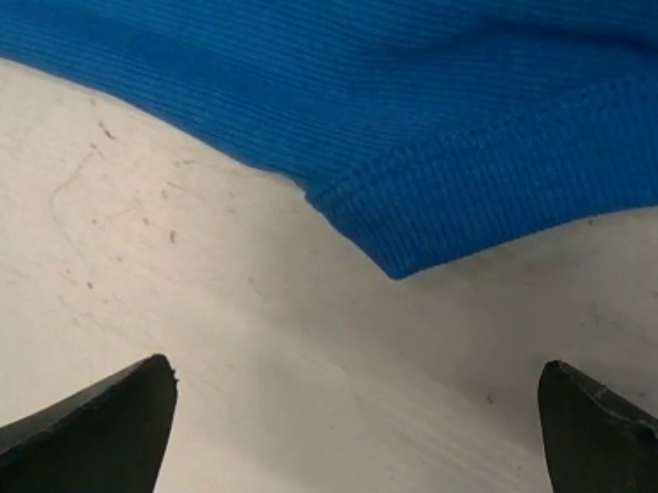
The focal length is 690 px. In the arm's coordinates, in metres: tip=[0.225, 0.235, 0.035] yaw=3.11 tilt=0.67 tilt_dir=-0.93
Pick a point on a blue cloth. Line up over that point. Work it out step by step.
Blue cloth: at (478, 60)
Going straight down, the gripper lands at: (398, 341)
Gap right in the image: about 0.021 m
Gap up in the image: about 0.066 m
Image right, in the arm's axes = (cos(yaw), sin(yaw)) = (cos(3.11), sin(3.11)) = (-1.000, 0.032)
Image up, in the arm's axes = (-sin(yaw), cos(yaw)) = (-0.032, -1.000)
Move = gap right * image right + gap up * image up = 0.021 * (-1.000, 0.032) + 0.066 * (-0.032, -1.000) = (-0.023, -0.065) m
Goal = tip + move = (0.225, 0.235) + (-0.023, -0.065) = (0.202, 0.170) m
Length of the move = sqrt((-0.023)^2 + (-0.065)^2) = 0.069 m
Lined up already (within 0.02 m)? 0.069 >= 0.02, so no
